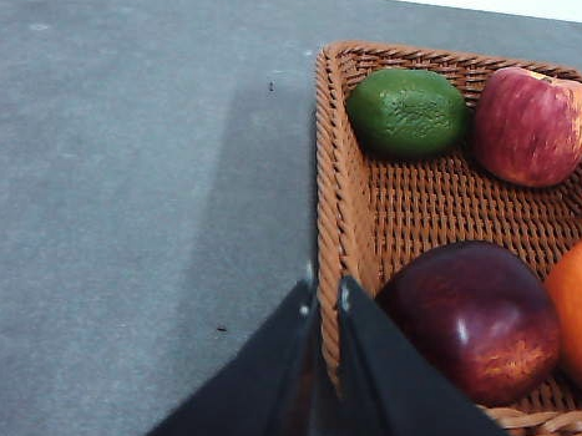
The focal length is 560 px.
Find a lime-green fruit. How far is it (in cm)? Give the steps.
Position in the image: (409, 115)
Edge pixels: (407, 70), (407, 157)
Apparent span = 157 − 70 = 87 px
True span ≈ 5.5 cm
Depth = focal length × true span ÷ apparent span = 560 × 5.5 ÷ 87 = 35.4 cm
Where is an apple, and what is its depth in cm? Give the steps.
Position in the image: (534, 118)
Edge pixels: (519, 183), (545, 76)
Apparent span = √((545 − 519)² + (183 − 76)²) = 110 px
True span ≈ 6.5 cm
Depth = focal length × true span ÷ apparent span = 560 × 6.5 ÷ 110 = 33.1 cm
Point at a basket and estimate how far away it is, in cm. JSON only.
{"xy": [384, 209], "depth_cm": 33.1}
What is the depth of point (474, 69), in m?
0.41
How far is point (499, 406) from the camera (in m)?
0.20
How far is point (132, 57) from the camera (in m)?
0.48
